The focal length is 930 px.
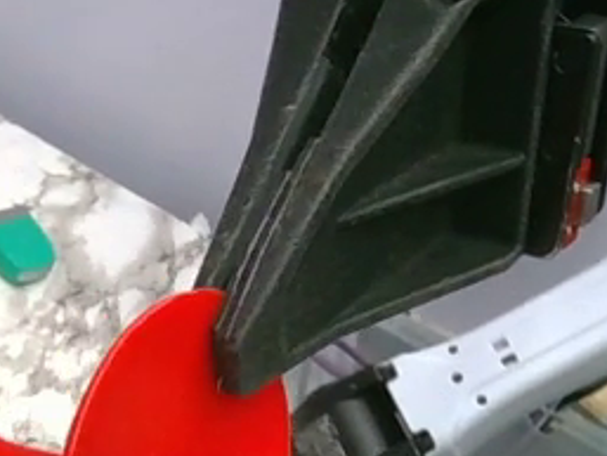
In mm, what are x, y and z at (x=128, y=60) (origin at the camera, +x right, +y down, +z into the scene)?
(-143, -135, 771)

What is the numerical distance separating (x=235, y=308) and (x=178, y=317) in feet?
0.044

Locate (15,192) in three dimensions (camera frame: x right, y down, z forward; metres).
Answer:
(-0.219, -0.027, 0.698)

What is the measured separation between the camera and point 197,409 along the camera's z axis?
16.4 centimetres

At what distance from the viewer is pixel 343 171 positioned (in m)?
0.169

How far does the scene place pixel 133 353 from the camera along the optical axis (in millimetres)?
144

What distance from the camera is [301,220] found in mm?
168

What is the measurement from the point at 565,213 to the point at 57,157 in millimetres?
608

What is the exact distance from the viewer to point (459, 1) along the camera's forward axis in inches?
6.79

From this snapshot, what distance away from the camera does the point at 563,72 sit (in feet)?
0.639

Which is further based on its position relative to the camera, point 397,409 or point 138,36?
point 138,36

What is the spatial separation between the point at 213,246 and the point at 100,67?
0.637m

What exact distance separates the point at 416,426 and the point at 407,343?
0.351 metres

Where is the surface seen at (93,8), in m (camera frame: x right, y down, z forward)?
(-0.166, -0.171, 0.748)

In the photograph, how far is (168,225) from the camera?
2.540 feet

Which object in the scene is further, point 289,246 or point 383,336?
point 383,336

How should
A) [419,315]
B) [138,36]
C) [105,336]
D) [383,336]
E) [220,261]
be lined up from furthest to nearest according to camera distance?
[419,315]
[383,336]
[138,36]
[105,336]
[220,261]

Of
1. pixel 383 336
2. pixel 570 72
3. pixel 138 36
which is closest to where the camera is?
pixel 570 72

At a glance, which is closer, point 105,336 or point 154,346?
point 154,346

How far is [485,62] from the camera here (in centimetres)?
19.6

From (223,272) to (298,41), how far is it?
47 mm

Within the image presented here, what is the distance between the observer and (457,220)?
20.9 centimetres

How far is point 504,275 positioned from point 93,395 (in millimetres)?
753
